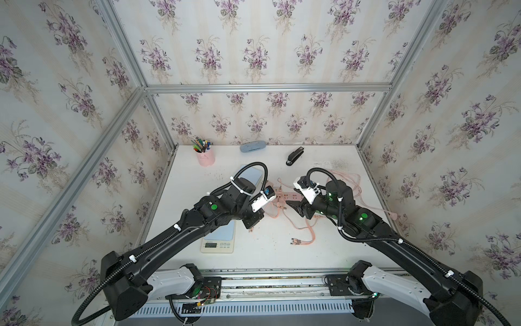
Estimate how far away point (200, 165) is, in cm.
111.8
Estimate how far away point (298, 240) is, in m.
0.855
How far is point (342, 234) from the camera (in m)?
0.544
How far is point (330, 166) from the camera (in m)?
1.123
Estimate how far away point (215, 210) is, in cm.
49.5
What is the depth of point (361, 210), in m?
0.560
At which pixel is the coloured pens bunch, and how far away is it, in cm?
(201, 146), 107.5 cm
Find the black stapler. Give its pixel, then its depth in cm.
(293, 157), 110.4 cm
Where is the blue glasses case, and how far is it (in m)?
(253, 146), 1.181 m
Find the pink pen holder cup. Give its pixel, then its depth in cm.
(207, 159), 105.5 cm
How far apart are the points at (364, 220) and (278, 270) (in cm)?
44.3
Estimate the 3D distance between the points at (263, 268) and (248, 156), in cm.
60.5
